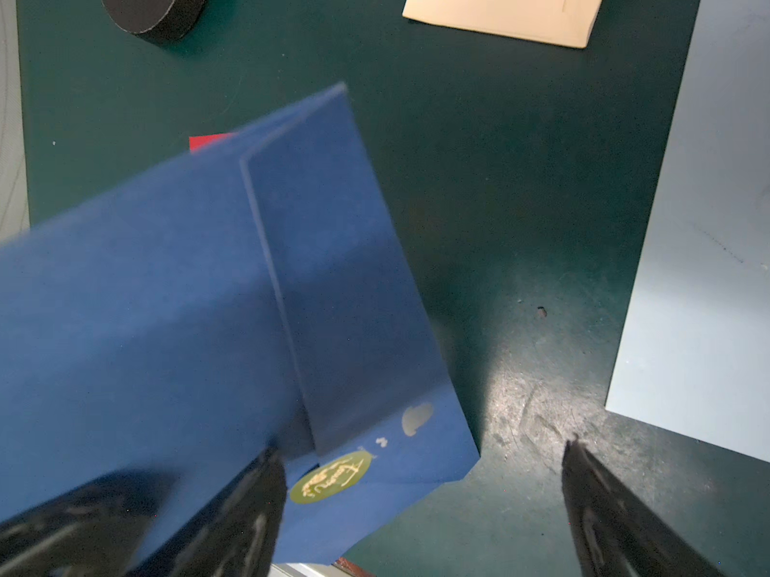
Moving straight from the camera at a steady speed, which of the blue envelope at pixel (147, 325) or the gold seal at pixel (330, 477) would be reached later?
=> the gold seal
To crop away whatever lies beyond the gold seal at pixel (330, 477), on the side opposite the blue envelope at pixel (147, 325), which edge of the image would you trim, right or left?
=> right
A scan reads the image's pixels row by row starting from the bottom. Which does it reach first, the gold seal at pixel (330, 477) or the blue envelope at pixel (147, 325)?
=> the gold seal
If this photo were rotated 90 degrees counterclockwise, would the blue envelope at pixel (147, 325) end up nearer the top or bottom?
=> bottom
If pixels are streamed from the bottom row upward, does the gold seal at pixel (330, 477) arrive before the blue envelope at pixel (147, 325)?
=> yes
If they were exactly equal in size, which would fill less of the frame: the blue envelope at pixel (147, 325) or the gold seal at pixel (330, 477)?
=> the gold seal
